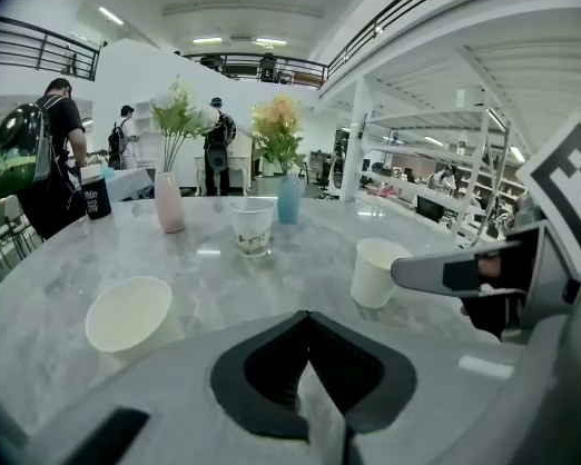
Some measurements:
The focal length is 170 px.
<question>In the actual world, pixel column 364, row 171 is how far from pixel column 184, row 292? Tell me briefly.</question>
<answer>distance from pixel column 364, row 171 to pixel column 184, row 292 is roughly 2.98 metres</answer>
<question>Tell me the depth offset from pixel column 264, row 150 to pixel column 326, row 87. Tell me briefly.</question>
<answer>The extra depth of pixel column 326, row 87 over pixel column 264, row 150 is 3.08 metres.</answer>
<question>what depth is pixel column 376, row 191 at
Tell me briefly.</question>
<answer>Pixel column 376, row 191 sits 3.01 metres from the camera.</answer>
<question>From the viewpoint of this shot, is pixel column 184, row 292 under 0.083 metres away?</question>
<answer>no</answer>
